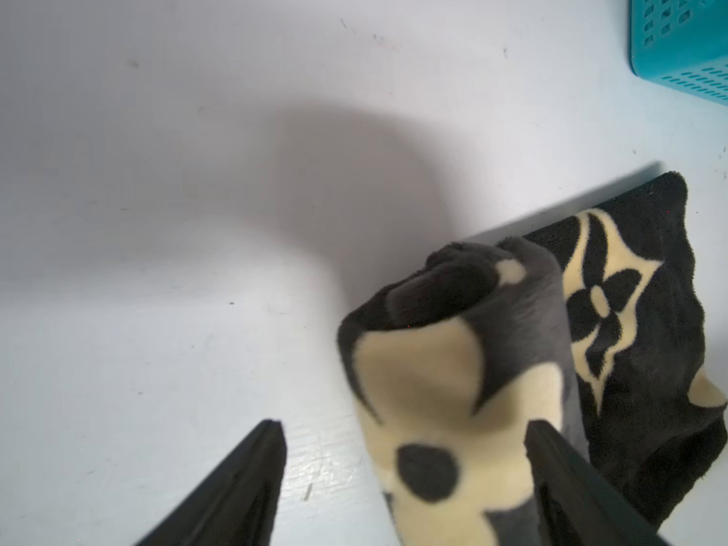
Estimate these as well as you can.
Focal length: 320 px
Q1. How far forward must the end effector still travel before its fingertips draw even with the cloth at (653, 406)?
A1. Approx. 11.7cm.

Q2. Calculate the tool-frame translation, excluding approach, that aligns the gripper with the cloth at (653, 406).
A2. Go 19.6cm to the right and 13.4cm down.

